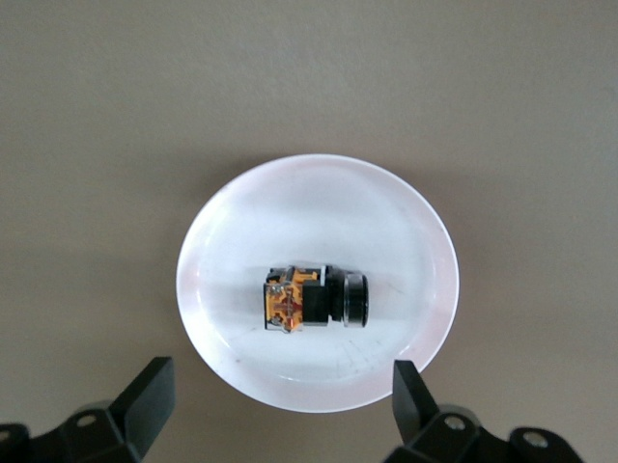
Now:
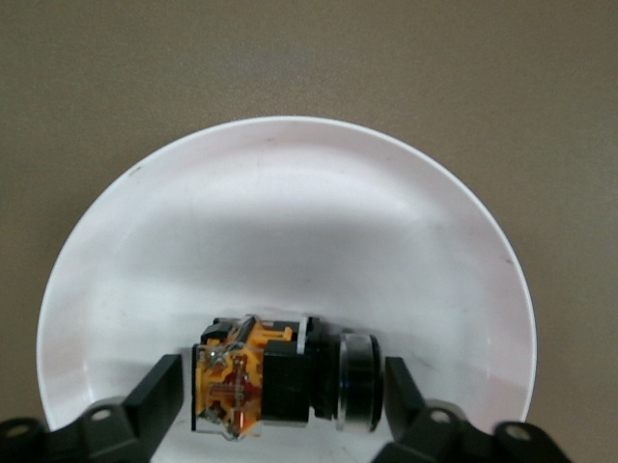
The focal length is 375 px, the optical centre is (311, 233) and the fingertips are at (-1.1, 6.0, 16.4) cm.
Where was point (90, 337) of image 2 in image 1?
[199, 282]
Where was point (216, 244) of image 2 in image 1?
[269, 225]
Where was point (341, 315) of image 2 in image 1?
[345, 263]
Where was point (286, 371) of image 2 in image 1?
[315, 295]
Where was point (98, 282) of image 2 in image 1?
[202, 250]
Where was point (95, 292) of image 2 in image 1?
[200, 256]
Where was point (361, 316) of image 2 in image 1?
[358, 263]
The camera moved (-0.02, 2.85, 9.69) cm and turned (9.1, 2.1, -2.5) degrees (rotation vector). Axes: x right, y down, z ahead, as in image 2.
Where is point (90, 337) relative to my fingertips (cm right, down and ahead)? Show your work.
Same point in image 1: (199, 282)
Lens distortion: small
Corrected for the turn = (199, 282) rotated by (-9.1, -2.1, 2.5) degrees = (176, 340)
Parallax in x = 176 − 90 = 86 px
Pixels from centre = 176 − 311 = -135 px
Depth = (focal length × move right − pixels from centre × move ahead) / parallax = (375 × (-0.02) − (-135) × 9.69) / 86 = (-7.5 − (-1308.15)) / 86 = 1300.65 / 86 = 15.1 cm
Right of the camera = (x − centre x) × depth / focal length = (90 − 311) × 15.1 / 375 = -8.9 cm
Down from the camera = (y − centre y) × depth / focal length = (337 − 233) × 15.1 / 375 = 4.2 cm
From the fingertips = (right, down, depth) − fingertips = (-8.9, 4.2, 15.1) − (-1.1, 6.0, 16.4) = (-7.8, -1.8, -1.3) cm
Between the fingers? no
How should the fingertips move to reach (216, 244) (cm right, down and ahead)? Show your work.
Same point in image 1: (269, 225)
Lens distortion: small
Corrected for the turn = (269, 225) rotated by (-9.1, -2.1, 2.5) degrees = (254, 283)
Parallax in y = 283 − 244 = 39 px
Pixels from centre = 283 − 233 = 50 px
Depth = (focal length × move down − pixels from centre × move ahead) / parallax = (375 × 2.85 − 50 × 9.69) / 39 = (1068.75 − 484.5) / 39 = 584.25 / 39 = 15.0 cm
Right of the camera = (x − centre x) × depth / focal length = (216 − 311) × 15.0 / 375 = -3.8 cm
Down from the camera = (y − centre y) × depth / focal length = (244 − 233) × 15.0 / 375 = 0.4 cm
From the fingertips = (right, down, depth) − fingertips = (-3.8, 0.4, 15.0) − (-1.1, 6.0, 16.4) = (-2.7, -5.6, -1.4) cm
Between the fingers? no
